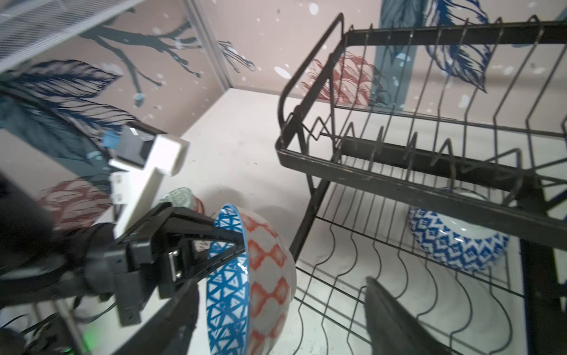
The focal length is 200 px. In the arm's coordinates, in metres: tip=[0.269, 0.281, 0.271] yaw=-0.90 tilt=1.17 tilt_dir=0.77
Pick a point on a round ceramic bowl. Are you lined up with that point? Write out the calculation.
Round ceramic bowl: at (266, 270)
Going straight down, the gripper lands at: (321, 332)
Gap right in the picture ≈ -0.016 m
Gap up in the picture ≈ 0.015 m
Picture right, in the arm's axes = (cos(yaw), sin(yaw)) = (cos(-0.90), sin(-0.90)) = (0.622, -0.783)
Picture up, in the arm's axes = (-sin(yaw), cos(yaw)) = (0.783, 0.622)
Move = gap right × picture right + gap up × picture up = -0.016 × (0.622, -0.783) + 0.015 × (0.783, 0.622) = (0.002, 0.022) m
Goal = tip + move = (0.269, 0.281) + (0.002, 0.022) = (0.271, 0.303) m
Length of the move = √(0.002² + 0.022²) = 0.022 m
Lined up (within 0.02 m)? 0.022 ≥ 0.02, so no
